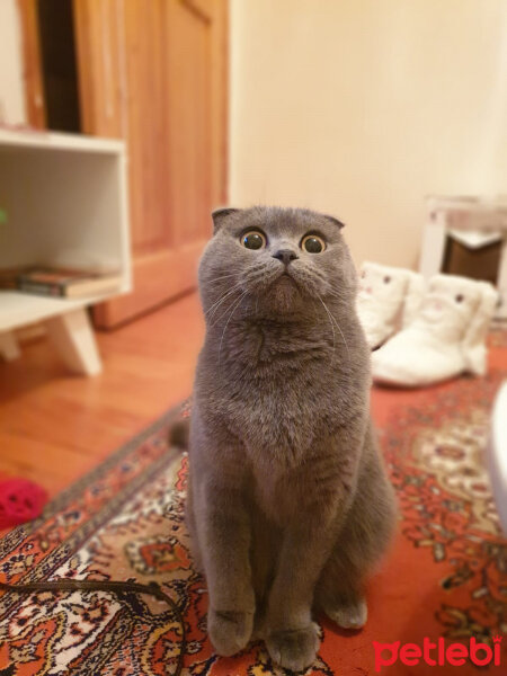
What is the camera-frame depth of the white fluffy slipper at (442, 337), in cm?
105.7
